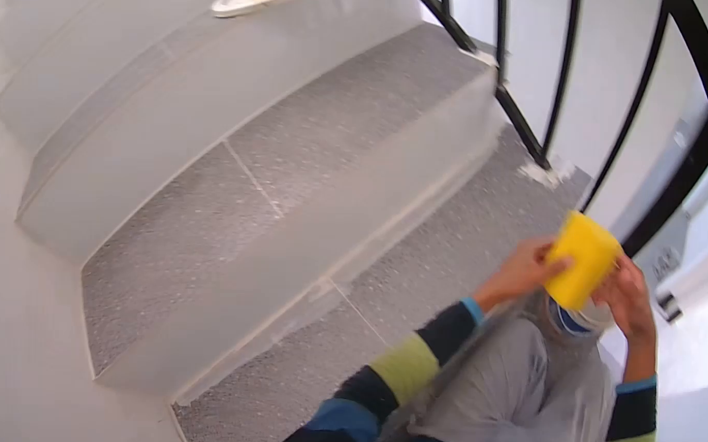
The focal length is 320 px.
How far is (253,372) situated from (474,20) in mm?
830

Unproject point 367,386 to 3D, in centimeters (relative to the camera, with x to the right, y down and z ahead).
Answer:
(1.6, 21.6, 37.4)

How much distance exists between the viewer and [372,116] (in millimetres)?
531

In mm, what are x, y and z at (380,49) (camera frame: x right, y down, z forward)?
(59, -388, 643)

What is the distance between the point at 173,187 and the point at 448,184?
1.881 feet

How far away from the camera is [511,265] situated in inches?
15.30

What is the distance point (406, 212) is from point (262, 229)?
0.30m

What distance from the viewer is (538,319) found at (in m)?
0.66

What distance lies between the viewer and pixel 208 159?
1.875 feet

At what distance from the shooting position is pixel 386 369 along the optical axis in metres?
0.38

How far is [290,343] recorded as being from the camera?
0.56 metres

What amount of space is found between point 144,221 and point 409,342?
531mm

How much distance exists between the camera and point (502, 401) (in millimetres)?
484

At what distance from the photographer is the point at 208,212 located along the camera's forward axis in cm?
49.6

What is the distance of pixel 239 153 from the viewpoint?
0.56m

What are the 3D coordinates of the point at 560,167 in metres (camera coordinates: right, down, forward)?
(0.483, -0.123, 0.620)
